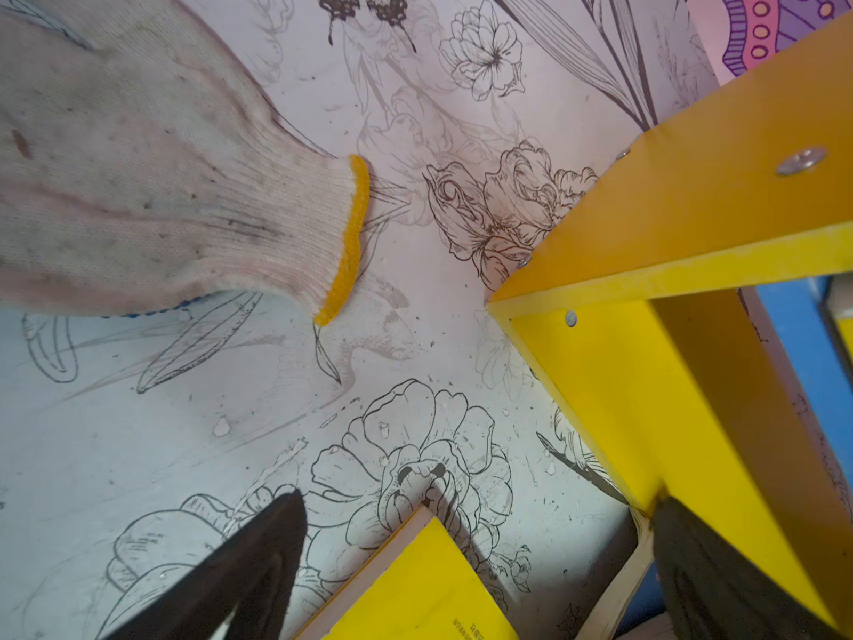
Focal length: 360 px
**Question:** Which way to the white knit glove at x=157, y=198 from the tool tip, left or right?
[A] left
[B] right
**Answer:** [A] left

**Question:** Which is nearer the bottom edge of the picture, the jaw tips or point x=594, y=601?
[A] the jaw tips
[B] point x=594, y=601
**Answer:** [B] point x=594, y=601

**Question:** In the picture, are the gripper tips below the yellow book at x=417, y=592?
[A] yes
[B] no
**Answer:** [B] no

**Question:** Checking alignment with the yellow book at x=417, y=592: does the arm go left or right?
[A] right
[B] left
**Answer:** [B] left

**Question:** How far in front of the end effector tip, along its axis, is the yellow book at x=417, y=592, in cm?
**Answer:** 2.8 centimetres

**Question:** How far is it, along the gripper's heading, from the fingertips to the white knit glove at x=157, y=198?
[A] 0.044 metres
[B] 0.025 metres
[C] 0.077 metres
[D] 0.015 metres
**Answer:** [C] 0.077 metres

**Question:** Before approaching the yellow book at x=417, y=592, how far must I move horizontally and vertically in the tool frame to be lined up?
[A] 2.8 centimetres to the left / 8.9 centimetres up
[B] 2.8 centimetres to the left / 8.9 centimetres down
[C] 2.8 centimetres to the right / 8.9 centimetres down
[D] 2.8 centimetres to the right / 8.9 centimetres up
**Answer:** [B] 2.8 centimetres to the left / 8.9 centimetres down

